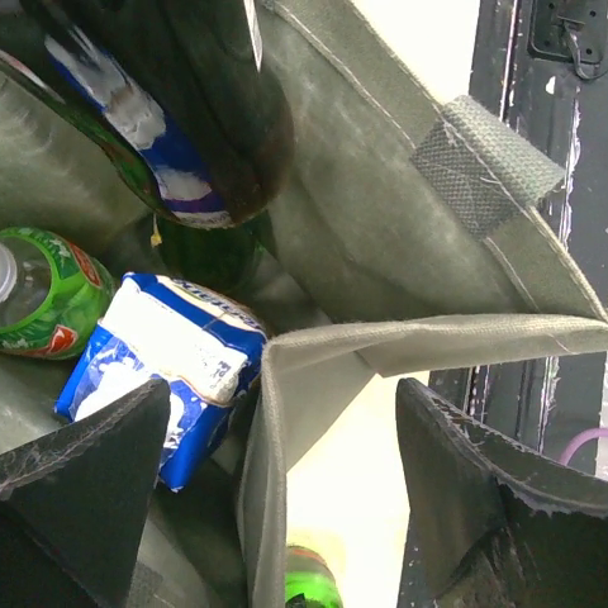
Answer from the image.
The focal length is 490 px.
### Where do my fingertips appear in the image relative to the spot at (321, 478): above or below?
above

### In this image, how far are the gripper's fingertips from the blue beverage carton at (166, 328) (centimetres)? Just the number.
5.7

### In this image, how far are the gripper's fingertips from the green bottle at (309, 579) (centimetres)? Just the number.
23.8

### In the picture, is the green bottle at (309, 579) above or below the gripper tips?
below

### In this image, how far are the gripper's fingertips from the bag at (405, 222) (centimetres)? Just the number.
9.5

